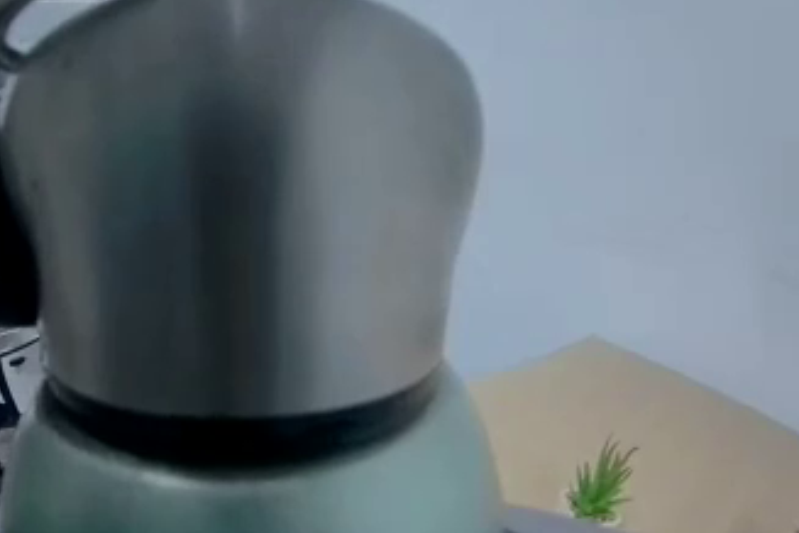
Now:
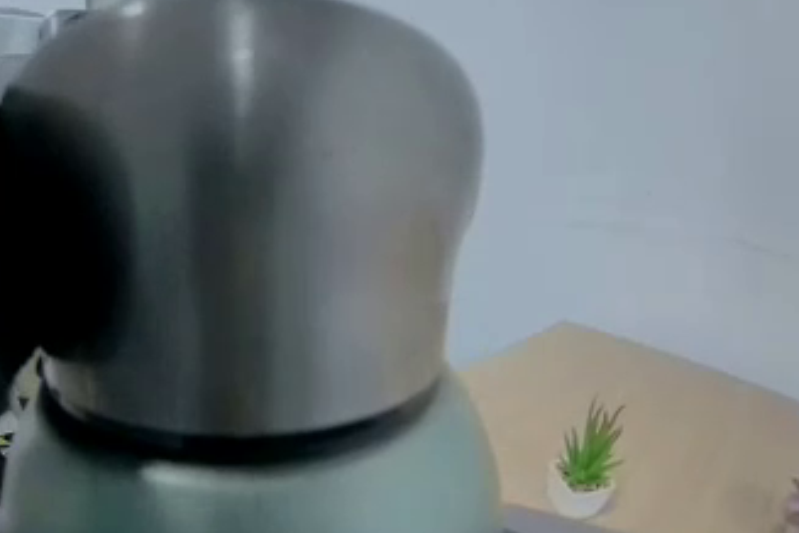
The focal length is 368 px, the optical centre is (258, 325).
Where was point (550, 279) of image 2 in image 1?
[581, 293]
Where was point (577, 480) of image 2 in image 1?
[584, 512]
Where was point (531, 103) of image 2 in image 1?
[572, 112]
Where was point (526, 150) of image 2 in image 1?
[565, 159]
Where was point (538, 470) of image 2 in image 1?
[549, 494]
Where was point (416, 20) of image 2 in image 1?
[458, 17]
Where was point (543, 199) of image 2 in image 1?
[579, 210]
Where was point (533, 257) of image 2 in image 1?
[565, 269]
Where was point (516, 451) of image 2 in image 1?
[530, 472]
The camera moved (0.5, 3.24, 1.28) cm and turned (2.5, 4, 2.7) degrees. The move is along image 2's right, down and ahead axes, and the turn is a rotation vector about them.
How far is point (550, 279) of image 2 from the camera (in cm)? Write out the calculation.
Same point in image 1: (581, 293)
Lens distortion: too large to triangulate
Depth ≈ 75.7 cm
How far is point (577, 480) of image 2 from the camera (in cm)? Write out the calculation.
Same point in image 1: (584, 512)
Lens distortion: too large to triangulate
Depth ≈ 27.3 cm
